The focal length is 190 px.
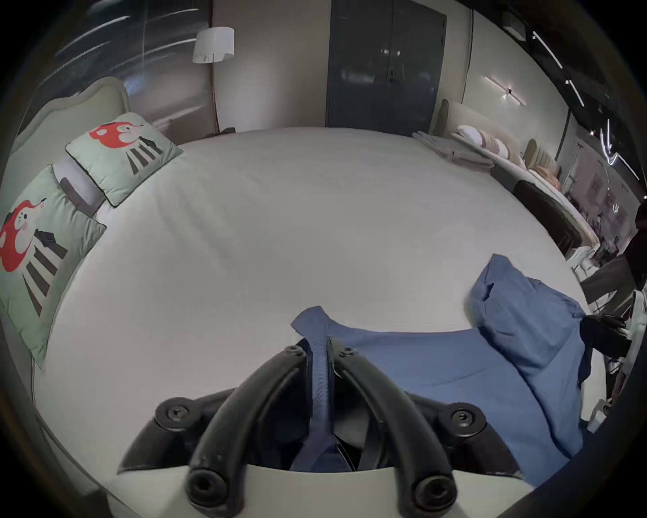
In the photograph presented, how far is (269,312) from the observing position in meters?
0.19

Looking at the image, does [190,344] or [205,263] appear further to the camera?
[205,263]

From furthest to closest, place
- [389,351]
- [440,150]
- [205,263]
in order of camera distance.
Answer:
[440,150] > [205,263] > [389,351]

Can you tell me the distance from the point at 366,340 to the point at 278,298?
100 millimetres

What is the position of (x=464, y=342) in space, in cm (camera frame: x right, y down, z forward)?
(14.6, 8.7, 15.3)

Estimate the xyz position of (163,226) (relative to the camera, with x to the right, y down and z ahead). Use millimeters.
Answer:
(-303, -62, 276)

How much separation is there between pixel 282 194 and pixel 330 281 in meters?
0.21

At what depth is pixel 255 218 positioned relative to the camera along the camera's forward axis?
28.8 cm

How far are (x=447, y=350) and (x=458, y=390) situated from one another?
0.04 meters

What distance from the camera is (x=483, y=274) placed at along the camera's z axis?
22.1 cm

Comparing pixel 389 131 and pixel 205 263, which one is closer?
pixel 205 263

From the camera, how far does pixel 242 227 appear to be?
0.894ft

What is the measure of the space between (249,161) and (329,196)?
0.29 m

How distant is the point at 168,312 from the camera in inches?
6.83

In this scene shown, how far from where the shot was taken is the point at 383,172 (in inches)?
17.02

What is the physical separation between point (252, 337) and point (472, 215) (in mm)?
478

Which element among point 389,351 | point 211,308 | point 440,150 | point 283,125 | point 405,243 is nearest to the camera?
point 389,351

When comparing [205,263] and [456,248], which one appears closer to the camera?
[205,263]

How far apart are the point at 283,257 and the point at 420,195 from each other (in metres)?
0.32

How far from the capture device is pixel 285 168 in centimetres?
41.9

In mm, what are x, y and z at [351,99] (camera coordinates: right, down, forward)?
(337, -1920, 1777)

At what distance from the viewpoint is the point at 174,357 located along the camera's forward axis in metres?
0.14

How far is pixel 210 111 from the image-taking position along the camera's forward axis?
4.771ft
